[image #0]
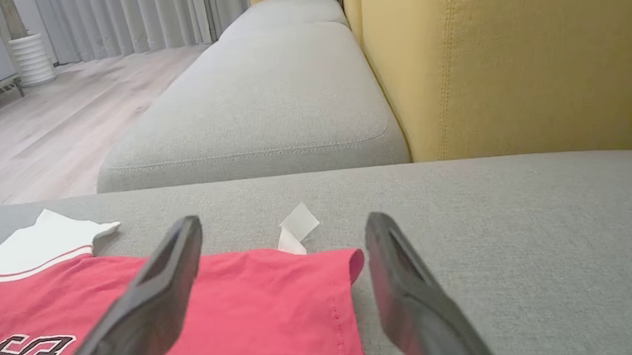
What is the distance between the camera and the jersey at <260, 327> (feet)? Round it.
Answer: 1 ft
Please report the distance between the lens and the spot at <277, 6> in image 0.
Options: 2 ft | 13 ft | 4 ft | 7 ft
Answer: 7 ft
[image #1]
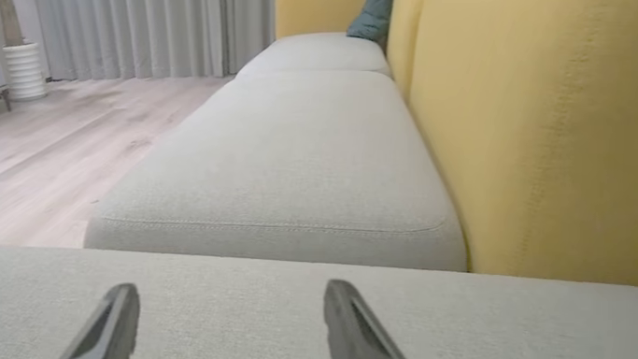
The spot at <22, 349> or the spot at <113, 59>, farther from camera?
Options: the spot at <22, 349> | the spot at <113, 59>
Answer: the spot at <113, 59>
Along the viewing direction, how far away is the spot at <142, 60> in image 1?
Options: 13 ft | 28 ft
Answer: 13 ft
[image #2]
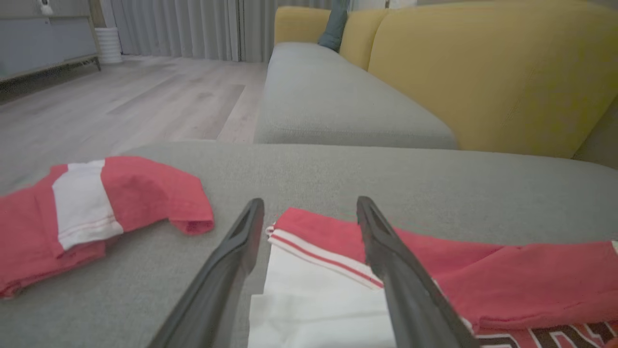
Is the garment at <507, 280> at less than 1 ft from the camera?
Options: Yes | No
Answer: Yes
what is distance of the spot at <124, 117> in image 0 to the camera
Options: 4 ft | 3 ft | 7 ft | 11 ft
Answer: 7 ft
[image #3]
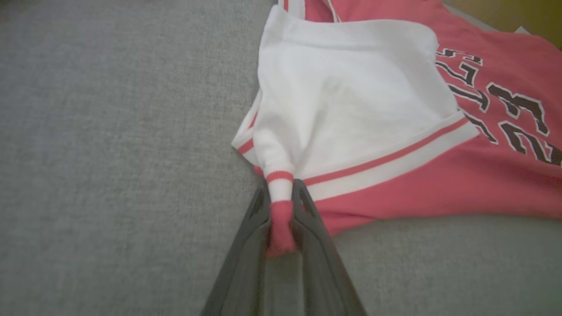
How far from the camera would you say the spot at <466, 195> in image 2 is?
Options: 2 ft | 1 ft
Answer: 1 ft
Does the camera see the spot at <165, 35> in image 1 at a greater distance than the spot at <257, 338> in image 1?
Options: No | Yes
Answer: Yes
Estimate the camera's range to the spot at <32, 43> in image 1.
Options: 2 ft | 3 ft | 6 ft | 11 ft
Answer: 11 ft
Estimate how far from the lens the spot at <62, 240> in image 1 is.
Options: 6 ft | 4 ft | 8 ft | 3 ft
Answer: 4 ft
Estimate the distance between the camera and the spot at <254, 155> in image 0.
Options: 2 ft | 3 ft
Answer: 2 ft
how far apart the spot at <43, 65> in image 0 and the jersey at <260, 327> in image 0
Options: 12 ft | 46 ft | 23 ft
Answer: 12 ft
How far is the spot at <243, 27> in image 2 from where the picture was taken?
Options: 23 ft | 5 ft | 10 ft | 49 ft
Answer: 10 ft
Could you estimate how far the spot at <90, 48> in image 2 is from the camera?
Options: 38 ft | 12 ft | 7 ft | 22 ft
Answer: 7 ft
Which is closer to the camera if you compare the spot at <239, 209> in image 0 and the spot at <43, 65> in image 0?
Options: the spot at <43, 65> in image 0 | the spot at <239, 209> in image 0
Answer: the spot at <239, 209> in image 0
